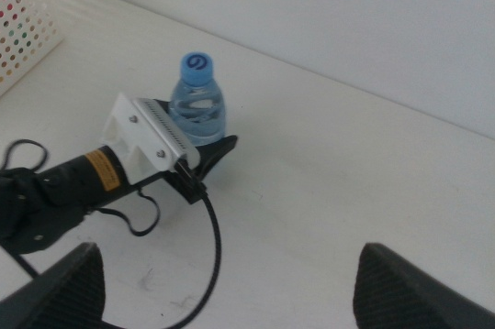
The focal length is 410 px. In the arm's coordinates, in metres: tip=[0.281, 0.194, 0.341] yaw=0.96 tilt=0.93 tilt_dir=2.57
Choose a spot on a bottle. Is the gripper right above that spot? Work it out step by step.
Bottle: pixel (197, 104)
Spot straight below the gripper: below the picture
Error right in the picture ≈ -0.026 m
Error up in the picture ≈ 0.220 m
Picture right, in the arm's axes = (cos(yaw), sin(yaw)) = (cos(0.96), sin(0.96)) = (0.574, 0.819)
Picture up, in the arm's axes = (-sin(yaw), cos(yaw)) = (-0.819, 0.574)
Move = error right · picture right + error up · picture up = -0.026 · (0.574, 0.819) + 0.220 · (-0.819, 0.574) = (-0.195, 0.105) m
Target = tip + move = (0.281, 0.194) + (-0.195, 0.105) = (0.086, 0.299) m
Distance to move = √((-0.195)² + 0.105²) = 0.221 m
Lined up (within 0.02 m)? 0.221 ≥ 0.02, so no
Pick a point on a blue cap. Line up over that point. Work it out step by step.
Blue cap: pixel (197, 62)
Spot straight below the gripper: below the picture
Error right in the picture ≈ -0.025 m
Error up in the picture ≈ 0.238 m
Picture right, in the arm's axes = (cos(yaw), sin(yaw)) = (cos(0.96), sin(0.96)) = (0.574, 0.819)
Picture up, in the arm's axes = (-sin(yaw), cos(yaw)) = (-0.819, 0.574)
Move = error right · picture right + error up · picture up = -0.025 · (0.574, 0.819) + 0.238 · (-0.819, 0.574) = (-0.209, 0.116) m
Target = tip + move = (0.281, 0.194) + (-0.209, 0.116) = (0.072, 0.310) m
Distance to move = √((-0.209)² + 0.116²) = 0.239 m
Lined up already (within 0.02 m)? 0.239 ≥ 0.02, so no
